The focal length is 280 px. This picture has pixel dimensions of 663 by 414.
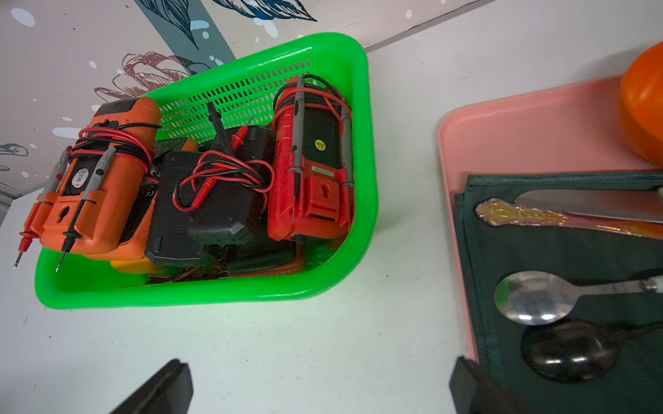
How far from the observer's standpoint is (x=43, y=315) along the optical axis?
0.390 metres

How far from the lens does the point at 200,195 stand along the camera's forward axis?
24.7cm

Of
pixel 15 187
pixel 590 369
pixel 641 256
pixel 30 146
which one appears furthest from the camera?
pixel 15 187

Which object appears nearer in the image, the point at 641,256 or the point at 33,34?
the point at 641,256

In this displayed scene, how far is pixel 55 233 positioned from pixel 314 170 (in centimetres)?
25.2

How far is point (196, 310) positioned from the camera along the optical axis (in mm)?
318

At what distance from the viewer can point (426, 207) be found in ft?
0.956

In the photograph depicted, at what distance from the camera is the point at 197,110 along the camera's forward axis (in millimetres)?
375

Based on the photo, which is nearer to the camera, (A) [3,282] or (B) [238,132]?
(B) [238,132]

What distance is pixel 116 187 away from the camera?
266mm

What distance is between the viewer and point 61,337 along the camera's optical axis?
1.185ft

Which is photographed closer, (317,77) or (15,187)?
(317,77)

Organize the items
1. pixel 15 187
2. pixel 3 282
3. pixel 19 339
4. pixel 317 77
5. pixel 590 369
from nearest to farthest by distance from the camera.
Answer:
pixel 590 369 < pixel 317 77 < pixel 19 339 < pixel 3 282 < pixel 15 187

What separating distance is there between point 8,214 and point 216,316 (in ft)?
2.020

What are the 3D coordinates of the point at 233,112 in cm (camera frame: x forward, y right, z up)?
(37.5, -13.4, 12.0)

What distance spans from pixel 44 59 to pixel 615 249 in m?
0.740

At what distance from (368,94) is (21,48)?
54.2 centimetres

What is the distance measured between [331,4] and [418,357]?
44.9 cm

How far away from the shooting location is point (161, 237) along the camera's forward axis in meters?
0.264

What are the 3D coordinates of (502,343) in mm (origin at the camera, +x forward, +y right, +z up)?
(218, 132, -99)

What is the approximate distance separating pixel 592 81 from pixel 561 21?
110mm

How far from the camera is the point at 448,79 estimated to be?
0.356 metres

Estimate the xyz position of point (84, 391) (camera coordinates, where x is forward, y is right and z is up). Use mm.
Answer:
(314, -300, -208)
